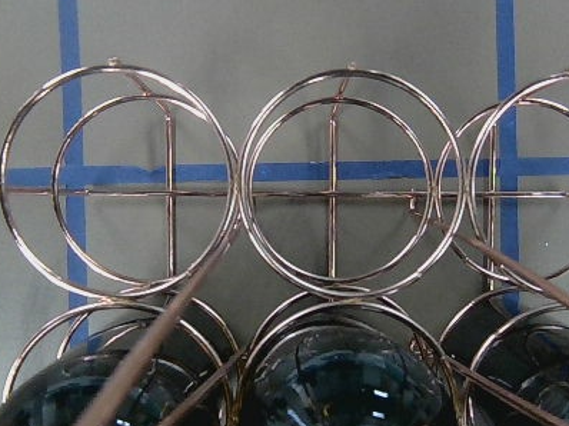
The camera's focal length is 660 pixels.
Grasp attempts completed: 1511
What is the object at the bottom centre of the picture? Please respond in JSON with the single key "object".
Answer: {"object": "dark, glossy rounded object"}
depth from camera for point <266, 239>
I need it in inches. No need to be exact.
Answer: 14
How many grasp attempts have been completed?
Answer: A total of 1511 grasp attempts have been completed.
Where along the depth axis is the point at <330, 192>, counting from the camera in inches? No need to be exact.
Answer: 14
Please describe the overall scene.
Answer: A shiny, copper-toned wire rack with circular rings stands over a grey surface marked with crossing blue lines. The upper row of rings is empty, while dark, glossy rounded objects appear among the rings along the lower edge of the view.
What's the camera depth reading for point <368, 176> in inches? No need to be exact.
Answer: 14
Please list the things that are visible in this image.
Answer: Metal wire rack, dark glossy rounded objects, blue tape lines, grey surface
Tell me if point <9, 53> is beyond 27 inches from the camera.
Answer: No.
